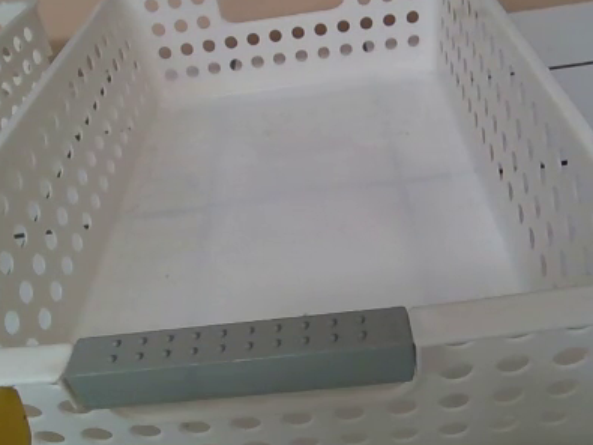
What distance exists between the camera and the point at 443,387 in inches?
5.99

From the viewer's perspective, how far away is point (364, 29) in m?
0.373

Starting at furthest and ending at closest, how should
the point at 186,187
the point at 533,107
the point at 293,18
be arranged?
1. the point at 293,18
2. the point at 186,187
3. the point at 533,107

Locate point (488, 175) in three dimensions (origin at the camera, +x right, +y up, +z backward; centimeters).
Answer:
(9.1, 2.2, -27.8)

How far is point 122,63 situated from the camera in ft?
1.145

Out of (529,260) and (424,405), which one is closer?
(424,405)

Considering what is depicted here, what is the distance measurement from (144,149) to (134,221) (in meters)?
0.067

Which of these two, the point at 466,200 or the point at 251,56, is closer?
the point at 466,200

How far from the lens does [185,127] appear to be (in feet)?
1.226

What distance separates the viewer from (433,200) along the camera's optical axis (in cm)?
28.6

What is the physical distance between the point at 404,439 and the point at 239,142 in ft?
0.705

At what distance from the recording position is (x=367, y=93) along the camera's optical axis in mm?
371

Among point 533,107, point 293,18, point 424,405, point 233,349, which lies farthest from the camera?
point 293,18

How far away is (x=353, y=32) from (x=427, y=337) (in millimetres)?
283

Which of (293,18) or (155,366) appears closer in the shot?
(155,366)

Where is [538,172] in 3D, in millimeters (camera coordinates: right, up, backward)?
(89, 19, -215)

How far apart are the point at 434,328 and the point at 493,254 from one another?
13.2 cm

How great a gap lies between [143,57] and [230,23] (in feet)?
0.200

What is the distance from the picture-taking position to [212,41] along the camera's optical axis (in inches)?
14.99

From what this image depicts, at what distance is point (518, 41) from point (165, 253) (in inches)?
7.16

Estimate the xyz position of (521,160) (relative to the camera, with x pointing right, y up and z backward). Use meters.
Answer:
(0.090, 0.025, -0.234)

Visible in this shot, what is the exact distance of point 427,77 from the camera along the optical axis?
0.376 meters

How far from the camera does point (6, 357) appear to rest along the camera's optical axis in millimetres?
143
